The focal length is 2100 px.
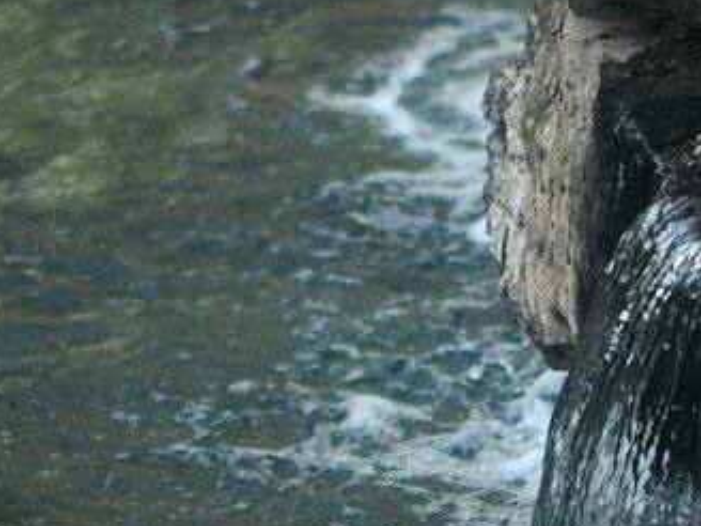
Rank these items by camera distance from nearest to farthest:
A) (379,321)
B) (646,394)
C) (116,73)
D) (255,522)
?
1. (646,394)
2. (255,522)
3. (379,321)
4. (116,73)

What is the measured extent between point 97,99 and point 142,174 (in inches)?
22.4

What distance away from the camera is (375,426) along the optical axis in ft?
16.7

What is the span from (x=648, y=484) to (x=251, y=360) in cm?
180

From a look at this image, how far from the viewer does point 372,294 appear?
5.73m

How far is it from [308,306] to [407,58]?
182 centimetres

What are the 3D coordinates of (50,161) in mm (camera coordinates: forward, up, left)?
(6384, 311, 918)

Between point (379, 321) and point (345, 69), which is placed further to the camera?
point (345, 69)

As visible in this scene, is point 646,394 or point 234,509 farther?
point 234,509

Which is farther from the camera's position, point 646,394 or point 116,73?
point 116,73

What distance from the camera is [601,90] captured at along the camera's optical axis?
446 cm

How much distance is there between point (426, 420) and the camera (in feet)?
16.8

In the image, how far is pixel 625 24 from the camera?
15.0 ft

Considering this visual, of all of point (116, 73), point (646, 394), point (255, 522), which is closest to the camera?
point (646, 394)

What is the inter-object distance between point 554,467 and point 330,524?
2.06 feet

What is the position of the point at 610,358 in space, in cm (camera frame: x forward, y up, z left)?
(399, -18, -49)

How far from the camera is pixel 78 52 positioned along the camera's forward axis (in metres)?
7.11

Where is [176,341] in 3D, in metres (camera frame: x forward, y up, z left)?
(5.45, -0.20, 0.45)

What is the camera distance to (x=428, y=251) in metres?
6.01

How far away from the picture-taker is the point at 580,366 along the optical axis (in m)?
4.22

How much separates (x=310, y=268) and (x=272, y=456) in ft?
3.30

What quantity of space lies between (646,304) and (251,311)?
6.42 ft

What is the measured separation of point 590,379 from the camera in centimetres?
411
